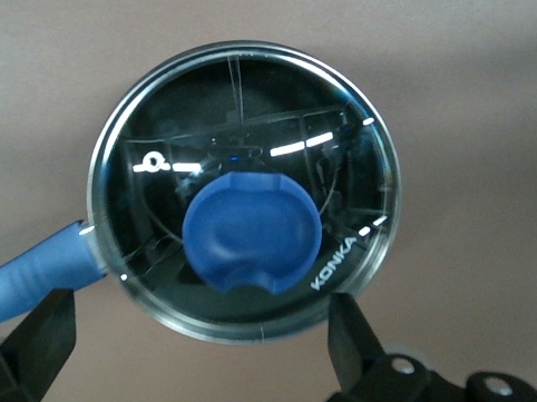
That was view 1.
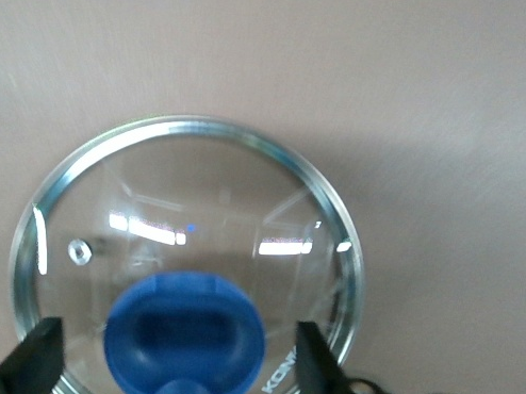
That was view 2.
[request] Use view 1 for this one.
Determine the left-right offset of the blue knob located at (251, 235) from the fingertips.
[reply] Right 20 mm
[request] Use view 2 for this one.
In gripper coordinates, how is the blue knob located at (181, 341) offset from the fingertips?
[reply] Right 1 mm, then up 5 mm, then back 6 mm
